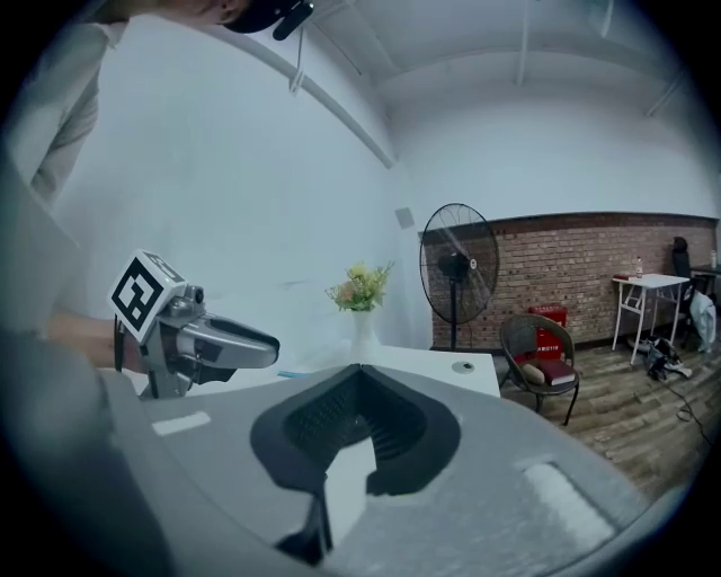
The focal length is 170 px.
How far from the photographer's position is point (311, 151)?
667mm

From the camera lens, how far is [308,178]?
651 millimetres

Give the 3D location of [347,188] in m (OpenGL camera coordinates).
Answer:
(-0.075, 0.559, -0.906)

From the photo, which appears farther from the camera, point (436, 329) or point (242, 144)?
point (436, 329)

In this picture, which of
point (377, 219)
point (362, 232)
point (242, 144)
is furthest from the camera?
point (377, 219)

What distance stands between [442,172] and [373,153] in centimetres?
71.9

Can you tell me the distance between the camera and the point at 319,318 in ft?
2.174

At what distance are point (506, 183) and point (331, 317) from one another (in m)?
1.885

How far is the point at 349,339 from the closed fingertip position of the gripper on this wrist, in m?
0.740

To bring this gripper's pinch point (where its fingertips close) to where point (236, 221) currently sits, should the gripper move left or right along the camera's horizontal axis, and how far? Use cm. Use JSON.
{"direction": "left", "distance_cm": 35.0}

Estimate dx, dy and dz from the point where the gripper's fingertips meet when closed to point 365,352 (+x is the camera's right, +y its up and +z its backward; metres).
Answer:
(0.020, -0.120, -0.317)

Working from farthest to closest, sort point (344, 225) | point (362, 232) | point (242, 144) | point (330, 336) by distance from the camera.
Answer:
point (362, 232) > point (344, 225) > point (330, 336) > point (242, 144)

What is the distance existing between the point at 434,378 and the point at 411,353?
0.148 m

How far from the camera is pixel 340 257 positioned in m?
0.818

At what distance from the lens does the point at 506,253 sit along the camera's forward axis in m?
1.334

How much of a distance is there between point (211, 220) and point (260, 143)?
354 millimetres

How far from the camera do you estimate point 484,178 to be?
4.069 feet

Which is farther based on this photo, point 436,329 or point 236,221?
point 436,329

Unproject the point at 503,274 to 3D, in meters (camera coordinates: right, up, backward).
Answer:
(1.383, 0.106, -1.371)

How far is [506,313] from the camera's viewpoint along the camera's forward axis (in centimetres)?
137.8

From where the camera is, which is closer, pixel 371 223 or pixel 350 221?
pixel 350 221

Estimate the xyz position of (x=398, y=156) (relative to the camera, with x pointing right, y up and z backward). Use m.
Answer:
(0.416, 1.430, -1.596)

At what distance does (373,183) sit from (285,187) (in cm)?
87.6

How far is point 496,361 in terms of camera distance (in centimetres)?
139.4

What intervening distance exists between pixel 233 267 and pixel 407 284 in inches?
59.72

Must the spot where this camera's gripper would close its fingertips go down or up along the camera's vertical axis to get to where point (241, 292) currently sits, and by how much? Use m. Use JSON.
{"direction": "up", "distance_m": 0.033}

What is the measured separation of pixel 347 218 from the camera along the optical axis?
0.890 m
